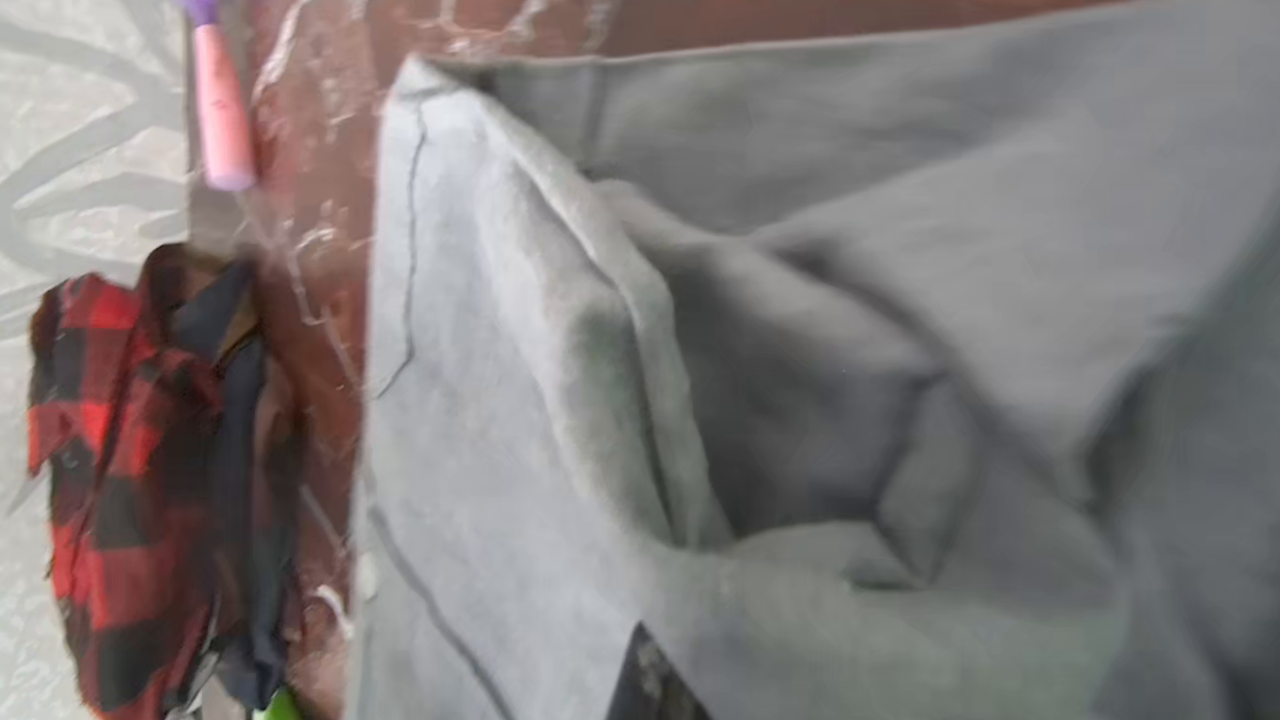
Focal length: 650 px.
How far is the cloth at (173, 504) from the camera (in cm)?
34.7
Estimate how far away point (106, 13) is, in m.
0.556
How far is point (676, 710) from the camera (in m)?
0.073
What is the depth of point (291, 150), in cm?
36.7
